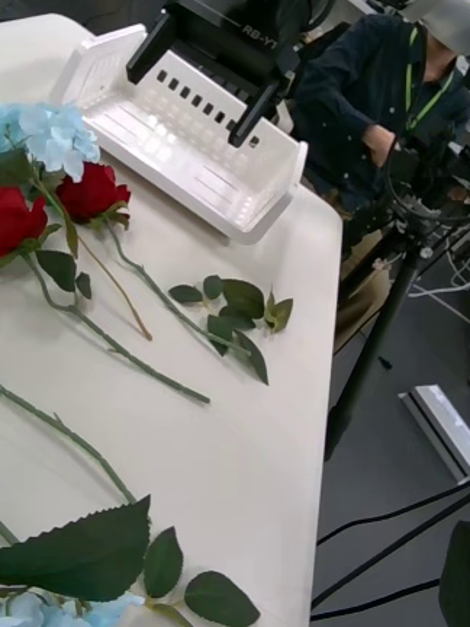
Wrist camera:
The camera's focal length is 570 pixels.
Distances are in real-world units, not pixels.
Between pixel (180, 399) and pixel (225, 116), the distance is fifty-nine centimetres.
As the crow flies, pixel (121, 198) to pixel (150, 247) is eight centimetres.
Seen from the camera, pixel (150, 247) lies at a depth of seventy-three centimetres.
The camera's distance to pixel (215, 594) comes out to forty-five centimetres.
